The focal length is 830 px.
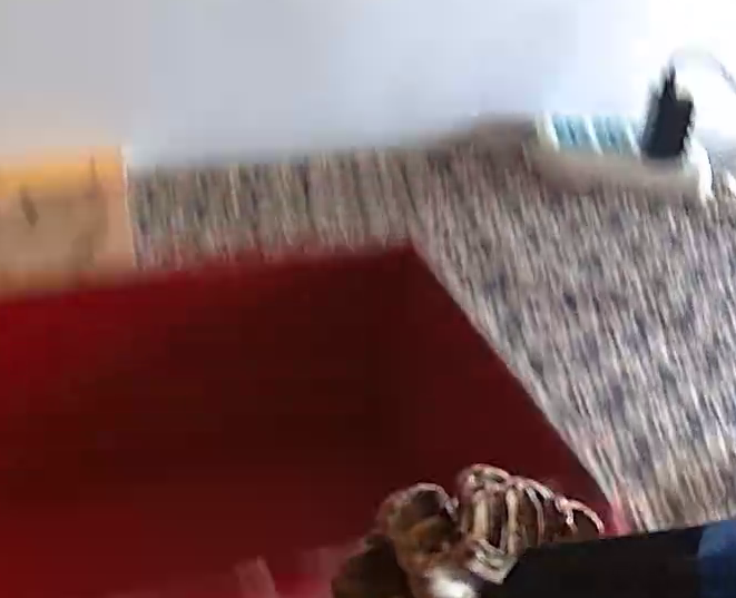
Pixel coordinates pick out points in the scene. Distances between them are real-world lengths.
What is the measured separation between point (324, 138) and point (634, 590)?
0.674 meters

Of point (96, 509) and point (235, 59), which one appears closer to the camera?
point (96, 509)

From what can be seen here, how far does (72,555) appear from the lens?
0.357m

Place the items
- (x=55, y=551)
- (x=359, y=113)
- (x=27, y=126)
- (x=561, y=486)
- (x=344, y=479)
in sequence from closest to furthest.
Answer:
(x=561, y=486)
(x=55, y=551)
(x=344, y=479)
(x=27, y=126)
(x=359, y=113)

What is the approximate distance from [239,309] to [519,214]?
37.4 centimetres

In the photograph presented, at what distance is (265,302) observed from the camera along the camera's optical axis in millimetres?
372

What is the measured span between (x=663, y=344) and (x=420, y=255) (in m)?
0.254

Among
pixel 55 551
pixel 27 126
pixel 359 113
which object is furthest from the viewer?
pixel 359 113

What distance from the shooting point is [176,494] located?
0.393m

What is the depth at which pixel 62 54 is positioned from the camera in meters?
0.634

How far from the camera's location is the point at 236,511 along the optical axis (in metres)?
0.388

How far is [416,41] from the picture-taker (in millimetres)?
721

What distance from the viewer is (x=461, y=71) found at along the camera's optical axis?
2.459ft

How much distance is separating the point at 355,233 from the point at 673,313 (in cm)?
24.5

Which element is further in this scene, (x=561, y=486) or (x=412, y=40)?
(x=412, y=40)

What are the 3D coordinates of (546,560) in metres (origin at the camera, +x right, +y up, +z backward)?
(0.026, -0.039, -0.119)

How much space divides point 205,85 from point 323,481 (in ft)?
1.344

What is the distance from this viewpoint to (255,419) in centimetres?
40.2

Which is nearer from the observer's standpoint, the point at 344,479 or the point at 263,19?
the point at 344,479

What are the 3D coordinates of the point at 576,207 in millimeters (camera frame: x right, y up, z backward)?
(179, 82, -709)

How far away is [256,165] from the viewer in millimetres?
731

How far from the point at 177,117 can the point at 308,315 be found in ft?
1.251

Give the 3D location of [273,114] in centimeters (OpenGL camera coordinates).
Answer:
(-8.6, 16.4, -72.3)
